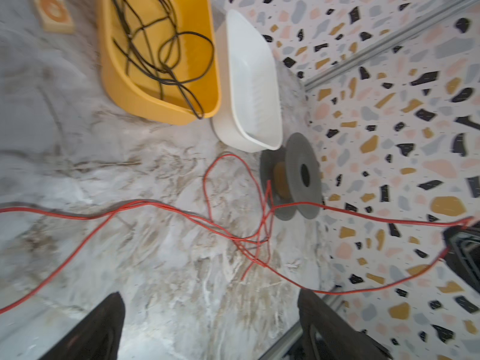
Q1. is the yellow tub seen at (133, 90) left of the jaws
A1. Yes

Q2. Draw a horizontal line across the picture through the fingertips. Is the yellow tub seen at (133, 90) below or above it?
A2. In the picture, the yellow tub seen at (133, 90) is above the fingertips.

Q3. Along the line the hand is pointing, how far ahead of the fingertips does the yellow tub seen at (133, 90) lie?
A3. Around 177 mm to go.

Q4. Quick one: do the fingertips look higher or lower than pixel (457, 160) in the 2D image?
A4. The fingertips are lower in the 2D image.

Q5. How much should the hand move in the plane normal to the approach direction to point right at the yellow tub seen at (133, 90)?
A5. You'd move 82 mm left and 79 mm up.

